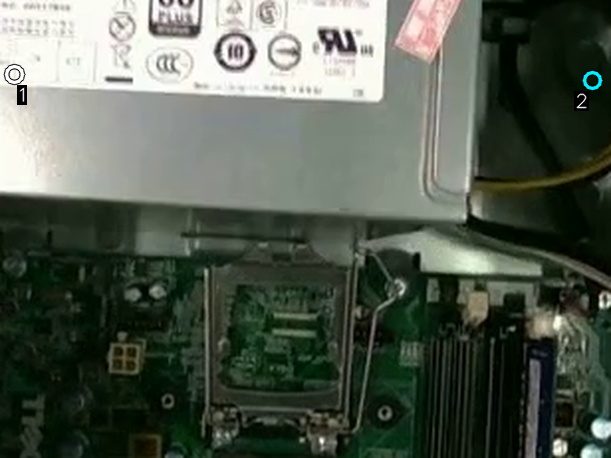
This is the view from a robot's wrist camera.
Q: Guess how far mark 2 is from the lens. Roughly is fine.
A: 12in
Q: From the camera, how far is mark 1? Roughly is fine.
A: 5in
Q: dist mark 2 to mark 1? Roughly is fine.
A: 9in
